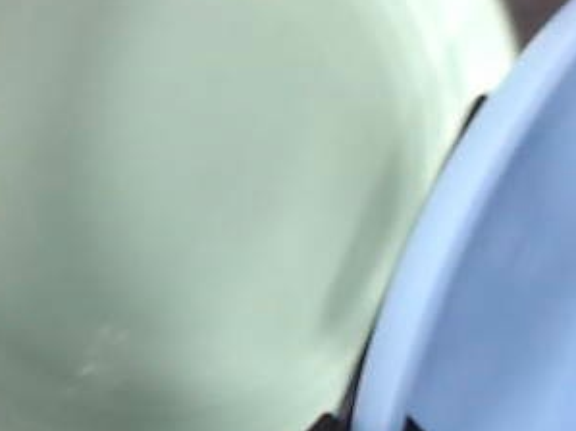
Prompt: Depth estimate for the green plate near (124, 151), please. (Unit: inches)
Response: about 9 inches

Prompt: What depth would a depth sensor at the camera report for the spot at (418, 52) in inches?
Response: about 10 inches

Prompt: Estimate the distance from the camera to the spot at (209, 366). (Unit: inches)
Response: about 10 inches

Prompt: The spot at (465, 231) and the spot at (259, 399): which is further from the camera?
Response: the spot at (259, 399)

Prompt: What is the distance between the camera and the spot at (33, 249) in inches?
Response: about 9 inches

Prompt: Could you estimate how far the spot at (442, 428) is from the camera in inches?
Response: about 5 inches

Prompt: Compute the depth of the spot at (511, 285) in camera coordinates. (Unit: inches)
Response: about 6 inches

